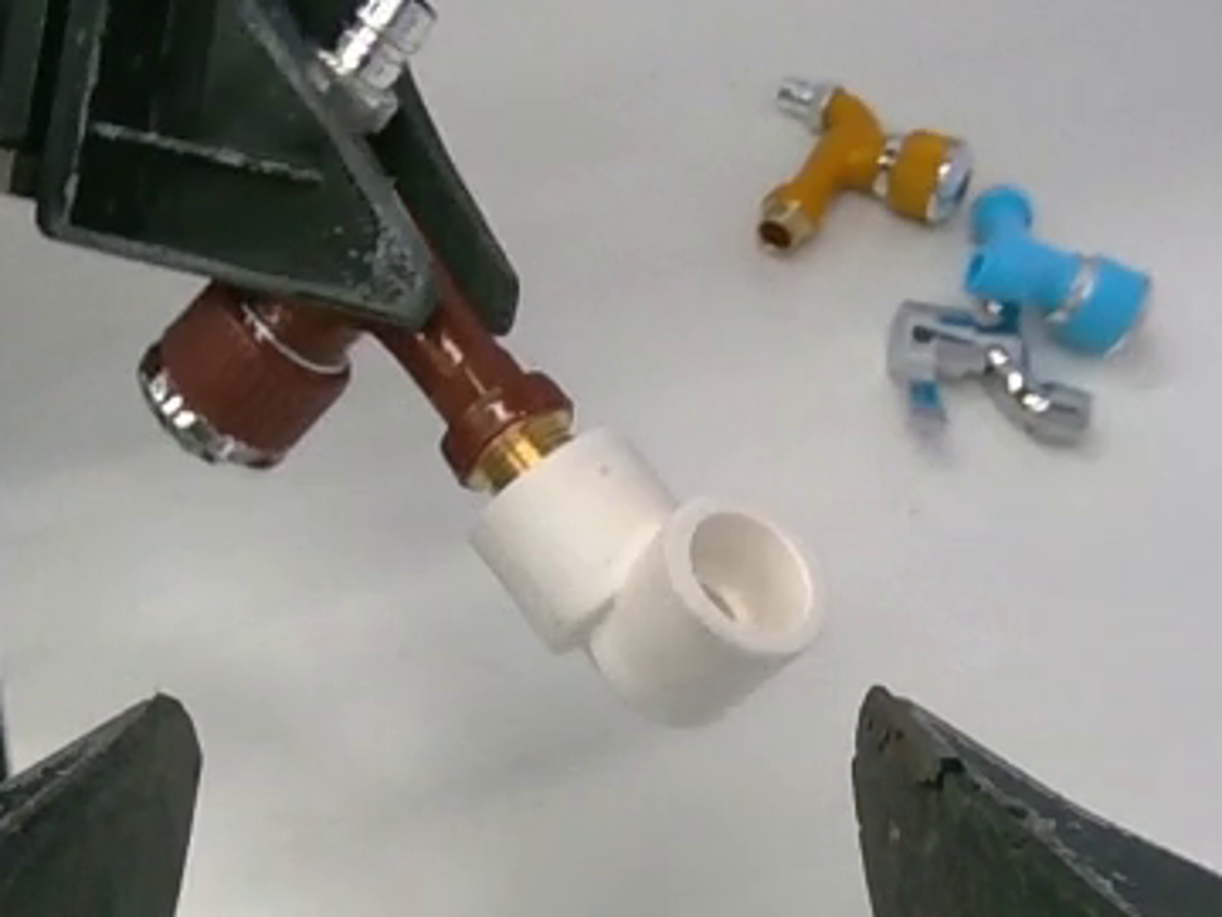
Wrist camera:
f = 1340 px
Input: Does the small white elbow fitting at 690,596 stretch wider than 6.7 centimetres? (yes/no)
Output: no
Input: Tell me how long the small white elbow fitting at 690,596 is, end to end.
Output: 6.0 centimetres
